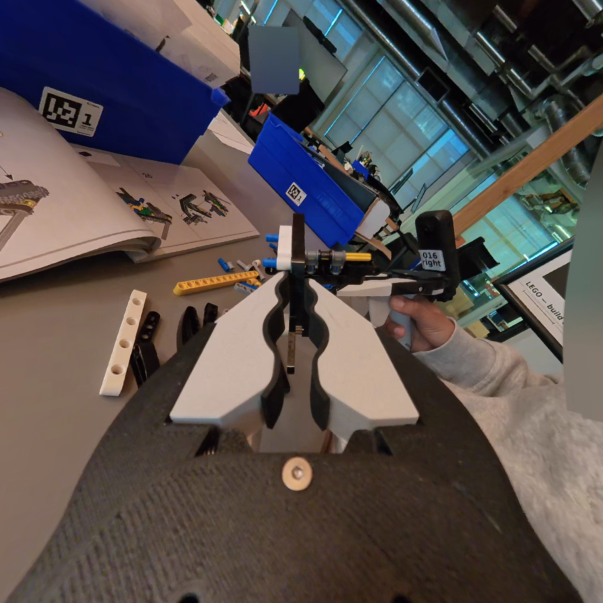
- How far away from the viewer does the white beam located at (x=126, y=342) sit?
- The distance between the lens and the white beam located at (x=126, y=342) is 144 mm.
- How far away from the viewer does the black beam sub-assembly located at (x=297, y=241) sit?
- The distance between the lens and the black beam sub-assembly located at (x=297, y=241) is 151 mm.
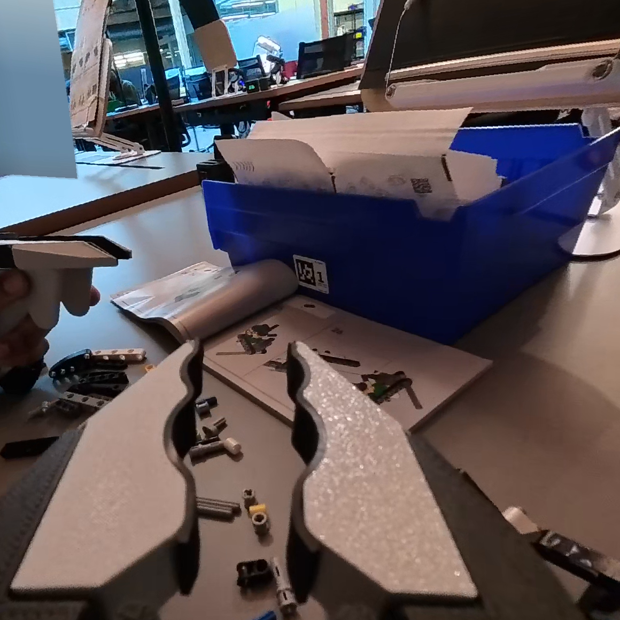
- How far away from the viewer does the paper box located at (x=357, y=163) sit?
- The distance between the lens and the paper box located at (x=357, y=163) is 304 mm.
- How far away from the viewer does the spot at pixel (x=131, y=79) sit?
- The distance between the lens and the spot at pixel (x=131, y=79) is 4878 mm.
